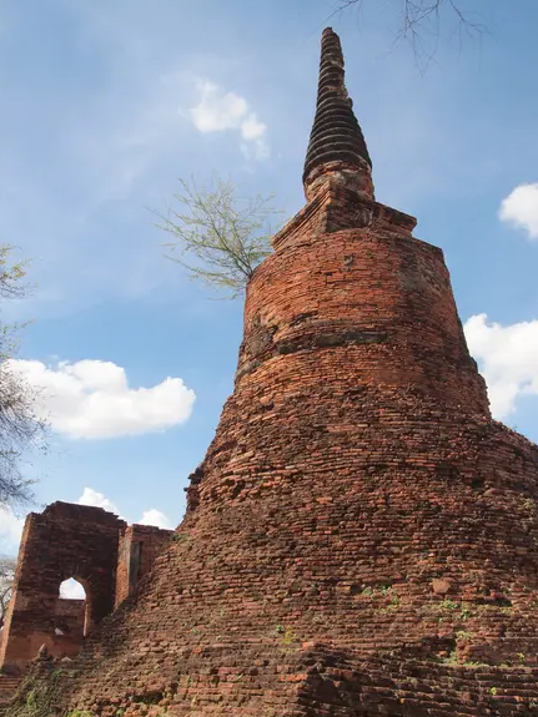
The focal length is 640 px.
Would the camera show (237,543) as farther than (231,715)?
Yes

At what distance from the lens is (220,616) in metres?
6.86

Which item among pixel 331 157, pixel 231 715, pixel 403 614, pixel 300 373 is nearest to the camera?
pixel 231 715

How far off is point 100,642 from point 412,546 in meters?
4.08

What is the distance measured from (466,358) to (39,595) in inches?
433

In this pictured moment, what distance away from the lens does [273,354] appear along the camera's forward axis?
9.99 m

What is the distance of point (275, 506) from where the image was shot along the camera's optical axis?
771 centimetres

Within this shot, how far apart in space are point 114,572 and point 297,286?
31.7 feet

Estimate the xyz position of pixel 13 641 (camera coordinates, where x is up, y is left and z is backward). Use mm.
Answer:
(-6182, 5582, -13832)

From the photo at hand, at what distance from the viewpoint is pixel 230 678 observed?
18.5ft

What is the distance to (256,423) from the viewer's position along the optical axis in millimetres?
9097

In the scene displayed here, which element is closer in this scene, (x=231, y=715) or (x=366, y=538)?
(x=231, y=715)

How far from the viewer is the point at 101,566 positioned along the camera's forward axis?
15846 mm

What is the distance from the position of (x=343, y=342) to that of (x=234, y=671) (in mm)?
5090

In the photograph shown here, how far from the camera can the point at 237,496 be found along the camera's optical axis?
27.3ft

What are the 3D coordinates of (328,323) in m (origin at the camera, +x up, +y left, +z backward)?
(0.54, -0.92, -9.76)

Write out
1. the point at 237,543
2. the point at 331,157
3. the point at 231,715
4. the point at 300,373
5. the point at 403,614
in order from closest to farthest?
the point at 231,715 → the point at 403,614 → the point at 237,543 → the point at 300,373 → the point at 331,157

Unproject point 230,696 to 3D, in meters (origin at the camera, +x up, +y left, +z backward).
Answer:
(-2.90, 0.33, -5.44)

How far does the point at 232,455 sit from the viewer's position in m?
8.93

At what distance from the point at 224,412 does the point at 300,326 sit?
6.04ft

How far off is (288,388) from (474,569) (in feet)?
11.9

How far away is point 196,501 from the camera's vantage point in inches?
373

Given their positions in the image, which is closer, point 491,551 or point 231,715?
point 231,715
